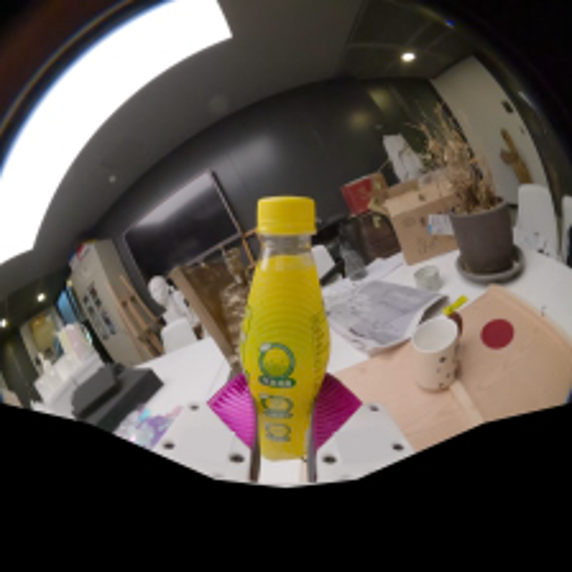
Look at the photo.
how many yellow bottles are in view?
Just one
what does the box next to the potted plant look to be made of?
Brown cardboard
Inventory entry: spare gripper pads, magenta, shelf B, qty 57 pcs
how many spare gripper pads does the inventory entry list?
The entry lists 57 pcs of spare gripper pads.
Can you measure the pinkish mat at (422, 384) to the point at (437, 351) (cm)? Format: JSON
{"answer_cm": 8.6}
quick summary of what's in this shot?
A gripper with magenta pads holds a yellow bottle in front of a cluttered white table with a mug, papers, a cardboard box and a potted dried plant.
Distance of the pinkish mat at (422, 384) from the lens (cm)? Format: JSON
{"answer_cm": 30.0}
